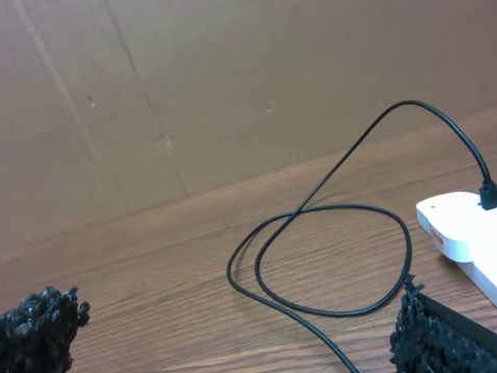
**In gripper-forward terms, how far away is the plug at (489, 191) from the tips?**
Roughly 19.1 cm

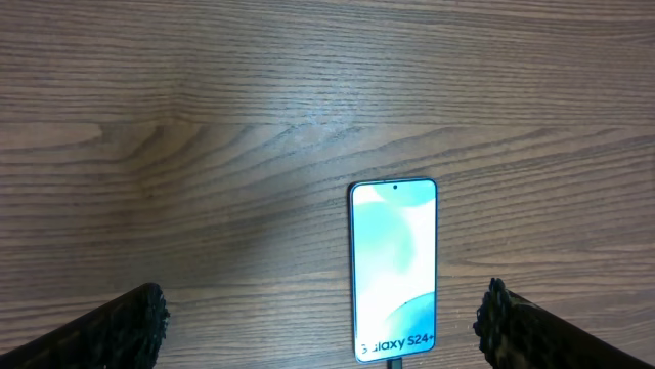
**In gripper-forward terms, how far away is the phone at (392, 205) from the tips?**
Roughly 16.5 cm

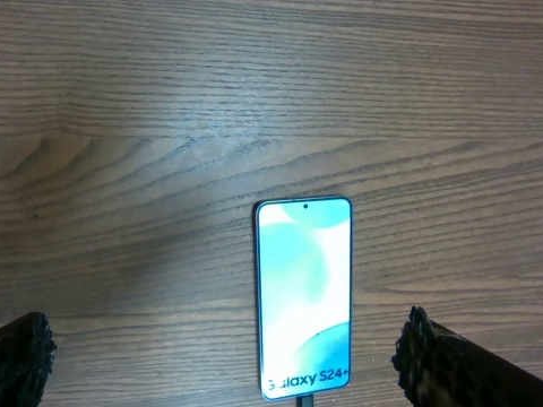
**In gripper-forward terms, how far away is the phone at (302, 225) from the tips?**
Roughly 16.6 cm

